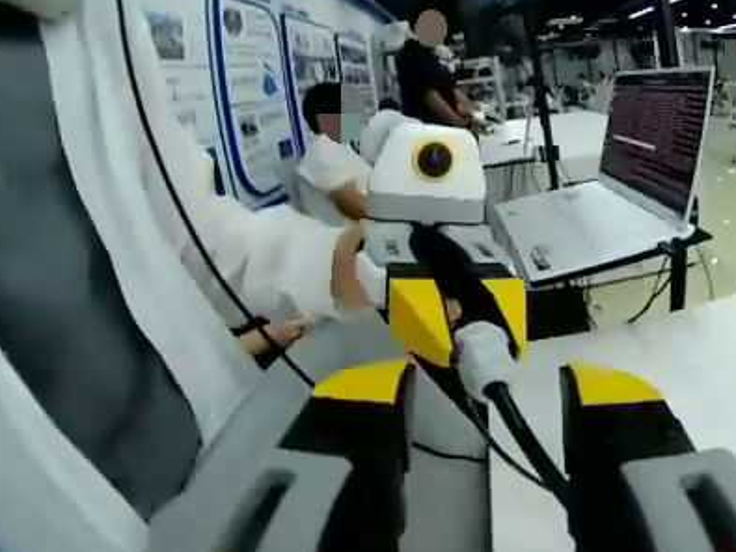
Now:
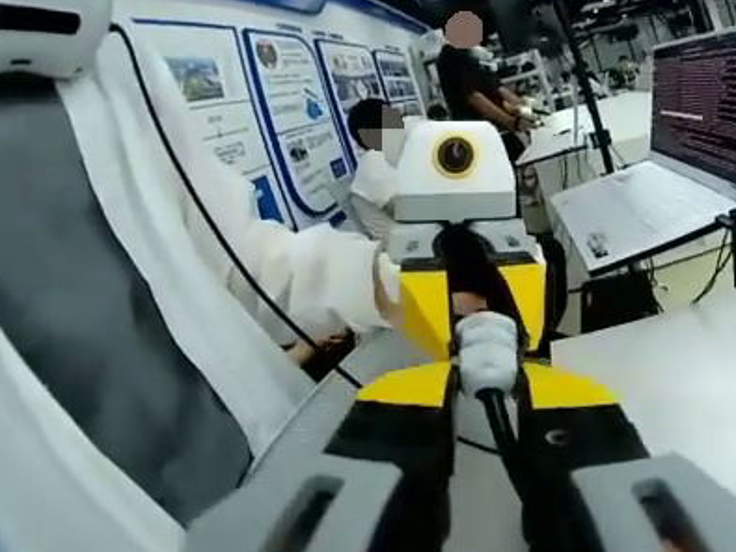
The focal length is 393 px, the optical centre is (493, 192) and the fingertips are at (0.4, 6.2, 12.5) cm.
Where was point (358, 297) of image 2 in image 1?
[313, 285]
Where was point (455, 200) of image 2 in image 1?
[429, 203]
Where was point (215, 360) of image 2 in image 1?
[169, 338]
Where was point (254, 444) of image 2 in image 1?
[204, 429]
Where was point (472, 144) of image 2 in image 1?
[451, 151]
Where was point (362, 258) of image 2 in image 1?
[322, 246]
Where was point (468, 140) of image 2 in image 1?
[448, 147]
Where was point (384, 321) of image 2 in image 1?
[335, 312]
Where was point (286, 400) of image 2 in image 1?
[233, 384]
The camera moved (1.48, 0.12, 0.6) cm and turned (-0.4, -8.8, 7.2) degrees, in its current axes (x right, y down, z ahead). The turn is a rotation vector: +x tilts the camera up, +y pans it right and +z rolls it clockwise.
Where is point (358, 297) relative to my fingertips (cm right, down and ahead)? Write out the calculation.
Match in image 1: (313, 285)
Lens distortion: too large to triangulate
Depth by eye ≈ 30.8 cm
Right of the camera ≈ -11.3 cm
Down from the camera ≈ 8.8 cm
Offset = (right, down, depth) - fingertips = (-11.3, 8.8, 30.8) - (0.4, 6.2, 12.5) = (-11.7, 2.6, 18.3) cm
Between the fingers? no
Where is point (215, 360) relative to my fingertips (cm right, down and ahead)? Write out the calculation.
Match in image 1: (169, 338)
Lens distortion: too large to triangulate
Depth by eye ≈ 19.5 cm
Right of the camera ≈ -18.5 cm
Down from the camera ≈ 11.2 cm
Offset = (right, down, depth) - fingertips = (-18.5, 11.2, 19.5) - (0.4, 6.2, 12.5) = (-18.9, 5.0, 7.0) cm
Between the fingers? no
